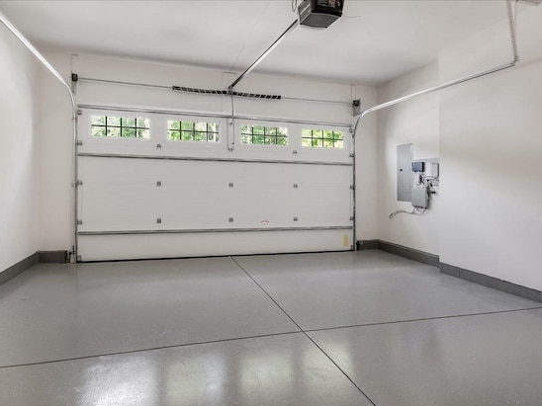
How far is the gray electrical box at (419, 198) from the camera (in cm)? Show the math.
Edge pixels: (420, 185), (420, 208)
Physical size ≈ 36.2 cm
Size in pixels = 208 − 185 = 23 px
Focal length ≈ 300 px
Depth = focal length × physical size / size in pixels = 300 × 36.2 / 23 = 472.2 cm
